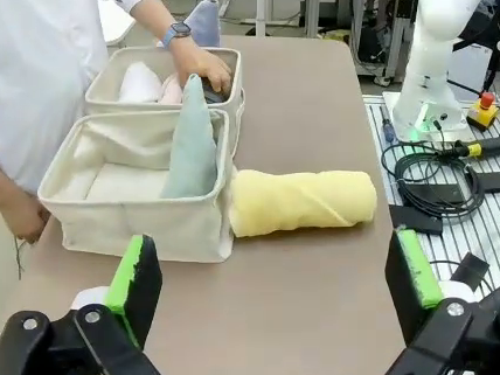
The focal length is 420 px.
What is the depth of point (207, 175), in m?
0.65
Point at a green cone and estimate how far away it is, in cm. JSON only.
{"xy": [192, 141], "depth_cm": 63.5}
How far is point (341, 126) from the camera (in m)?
0.90
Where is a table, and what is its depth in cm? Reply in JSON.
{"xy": [299, 312], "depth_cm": 55.5}
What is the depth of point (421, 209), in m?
0.88
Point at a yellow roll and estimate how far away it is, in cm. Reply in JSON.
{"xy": [301, 202], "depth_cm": 63.1}
